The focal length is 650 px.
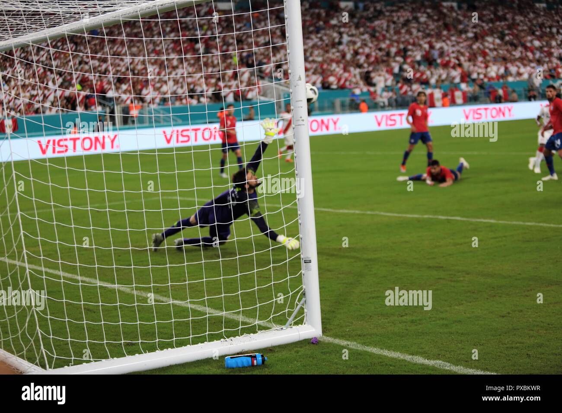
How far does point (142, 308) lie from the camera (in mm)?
6484

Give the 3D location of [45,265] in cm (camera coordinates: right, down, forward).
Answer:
(-310, 78, 858)

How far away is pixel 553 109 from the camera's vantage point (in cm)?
1191

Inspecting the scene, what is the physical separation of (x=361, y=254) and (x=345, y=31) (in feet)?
99.6

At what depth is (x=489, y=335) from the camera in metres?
5.30

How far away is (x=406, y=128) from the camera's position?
28703 mm

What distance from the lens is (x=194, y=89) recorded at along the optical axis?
1048 inches

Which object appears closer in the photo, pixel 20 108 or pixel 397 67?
pixel 20 108

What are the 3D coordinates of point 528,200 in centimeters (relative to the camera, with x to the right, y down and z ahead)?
(427, -11, 1127)

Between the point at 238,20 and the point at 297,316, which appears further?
the point at 238,20

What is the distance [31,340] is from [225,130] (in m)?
2.50

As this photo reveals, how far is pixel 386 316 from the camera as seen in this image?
5.94 m

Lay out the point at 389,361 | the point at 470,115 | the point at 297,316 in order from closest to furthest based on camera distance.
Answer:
1. the point at 389,361
2. the point at 297,316
3. the point at 470,115

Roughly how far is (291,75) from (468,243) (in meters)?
4.10

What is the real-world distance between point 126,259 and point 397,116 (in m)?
22.4

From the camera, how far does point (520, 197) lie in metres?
11.6

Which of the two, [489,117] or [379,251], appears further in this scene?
[489,117]

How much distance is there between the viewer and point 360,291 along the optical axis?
22.1 feet

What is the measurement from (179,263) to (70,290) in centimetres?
151

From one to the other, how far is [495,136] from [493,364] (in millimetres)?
19275

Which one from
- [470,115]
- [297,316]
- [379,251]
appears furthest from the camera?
[470,115]

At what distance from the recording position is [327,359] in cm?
496

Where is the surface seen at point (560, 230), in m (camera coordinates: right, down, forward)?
(3.83, 0.33, 8.93)
